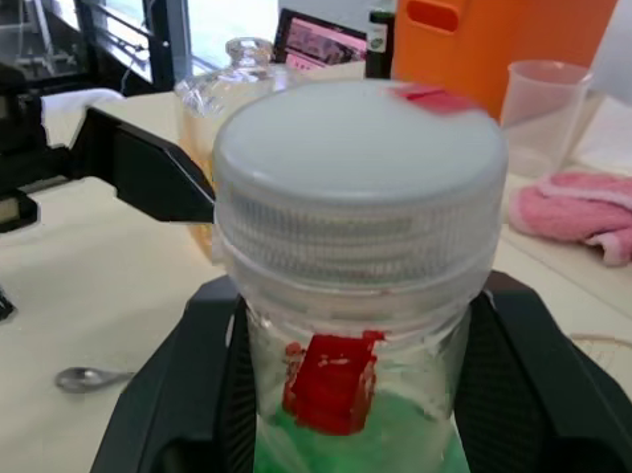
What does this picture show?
A clear plastic bottle with a white lid is held up close between dark gripper fingers above a pale table.
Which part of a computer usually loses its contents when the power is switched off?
The RAM
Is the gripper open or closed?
Partly open, around a bottle
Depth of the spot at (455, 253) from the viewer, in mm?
62
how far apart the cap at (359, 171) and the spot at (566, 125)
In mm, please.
490
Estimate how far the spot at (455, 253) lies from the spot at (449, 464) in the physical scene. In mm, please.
48
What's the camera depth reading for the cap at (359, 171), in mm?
60
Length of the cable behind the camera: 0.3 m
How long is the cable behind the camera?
The cable behind the camera is 0.3 m long.
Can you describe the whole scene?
A white-lidded bottle with a red patch and something green in its lower part fills the middle of the view, with dark gripper parts on both sides. Behind it is a pale table with a metal spoon, a clear glass jar, an empty clear cup and a pink cloth. A large orange container and a screen stand further back.
